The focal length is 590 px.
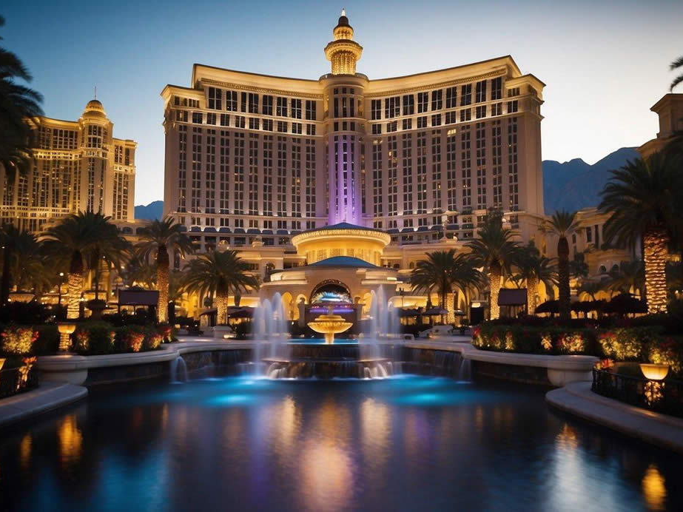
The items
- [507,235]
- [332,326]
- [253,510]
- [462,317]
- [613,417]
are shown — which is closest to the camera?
[253,510]

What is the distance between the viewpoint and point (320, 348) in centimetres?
3019

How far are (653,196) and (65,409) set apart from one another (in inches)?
1031

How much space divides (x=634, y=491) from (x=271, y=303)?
167ft

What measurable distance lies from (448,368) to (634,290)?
34.7 metres

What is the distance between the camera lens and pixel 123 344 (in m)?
25.0

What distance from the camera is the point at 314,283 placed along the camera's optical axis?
5890 cm

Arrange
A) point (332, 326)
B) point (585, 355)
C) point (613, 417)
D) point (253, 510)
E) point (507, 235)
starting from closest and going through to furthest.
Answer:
point (253, 510) < point (613, 417) < point (585, 355) < point (332, 326) < point (507, 235)

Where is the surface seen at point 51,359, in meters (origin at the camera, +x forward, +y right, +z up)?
(20.25, -10.09, -3.59)

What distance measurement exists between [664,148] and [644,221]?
17.1 ft

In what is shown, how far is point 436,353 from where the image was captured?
29.7 m

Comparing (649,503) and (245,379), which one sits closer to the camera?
(649,503)

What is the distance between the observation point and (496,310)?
47.1 metres

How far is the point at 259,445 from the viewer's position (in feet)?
41.9

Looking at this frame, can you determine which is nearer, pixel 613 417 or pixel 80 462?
pixel 80 462

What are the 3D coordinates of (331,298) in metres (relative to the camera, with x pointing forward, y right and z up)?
(56.58, -1.01, -4.11)

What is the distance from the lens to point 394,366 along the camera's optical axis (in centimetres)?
2847

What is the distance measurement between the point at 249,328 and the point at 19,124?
2737 centimetres

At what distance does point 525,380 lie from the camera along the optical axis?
75.7ft

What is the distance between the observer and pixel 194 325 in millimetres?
55021

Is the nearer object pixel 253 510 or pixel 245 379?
pixel 253 510

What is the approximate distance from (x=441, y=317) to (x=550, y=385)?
32197 millimetres

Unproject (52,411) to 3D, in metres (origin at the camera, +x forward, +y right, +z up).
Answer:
(16.15, -8.01, -4.30)
